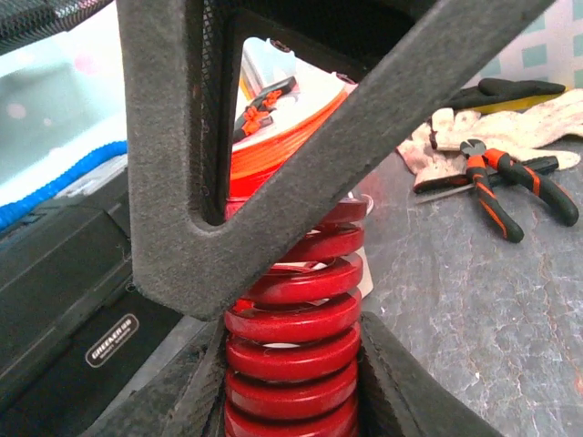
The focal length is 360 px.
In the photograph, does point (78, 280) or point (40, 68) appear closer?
point (78, 280)

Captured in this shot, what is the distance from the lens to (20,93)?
47.4cm

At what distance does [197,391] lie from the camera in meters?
0.063

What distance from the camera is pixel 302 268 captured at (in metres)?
0.073

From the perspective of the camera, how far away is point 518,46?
0.523m

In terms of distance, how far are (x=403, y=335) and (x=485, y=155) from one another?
8.68 inches

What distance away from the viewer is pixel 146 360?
40.8 centimetres

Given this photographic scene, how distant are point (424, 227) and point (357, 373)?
33.9 cm

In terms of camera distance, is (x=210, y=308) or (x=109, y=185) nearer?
(x=210, y=308)

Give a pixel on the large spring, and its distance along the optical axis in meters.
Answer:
(293,338), 0.069 meters

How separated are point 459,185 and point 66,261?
42.1 cm

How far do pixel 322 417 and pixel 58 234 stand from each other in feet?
1.175

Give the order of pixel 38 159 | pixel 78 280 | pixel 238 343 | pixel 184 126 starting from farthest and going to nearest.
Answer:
pixel 38 159 → pixel 78 280 → pixel 238 343 → pixel 184 126

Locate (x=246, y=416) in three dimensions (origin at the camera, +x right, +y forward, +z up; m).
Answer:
(-0.013, 0.074, -0.038)

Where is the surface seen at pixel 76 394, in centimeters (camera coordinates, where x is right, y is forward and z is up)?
(-22.7, 34.5, -15.9)

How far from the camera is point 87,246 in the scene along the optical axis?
1.141 feet

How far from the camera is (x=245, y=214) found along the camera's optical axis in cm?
5.4

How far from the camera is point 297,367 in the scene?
0.068 m
